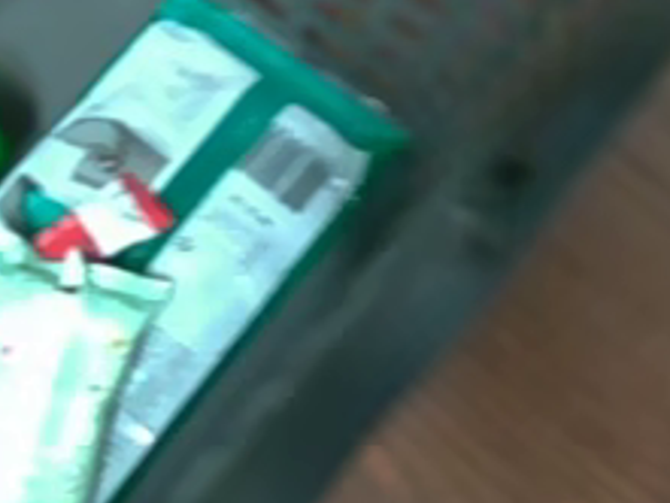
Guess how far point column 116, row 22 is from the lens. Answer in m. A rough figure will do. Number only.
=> 0.49
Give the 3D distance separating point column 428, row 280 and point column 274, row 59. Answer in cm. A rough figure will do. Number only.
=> 29
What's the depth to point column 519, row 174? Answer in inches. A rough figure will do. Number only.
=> 9
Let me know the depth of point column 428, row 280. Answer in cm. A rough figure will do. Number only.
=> 21
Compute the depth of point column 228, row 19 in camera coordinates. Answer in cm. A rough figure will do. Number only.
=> 48
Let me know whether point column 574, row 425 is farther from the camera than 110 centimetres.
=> No
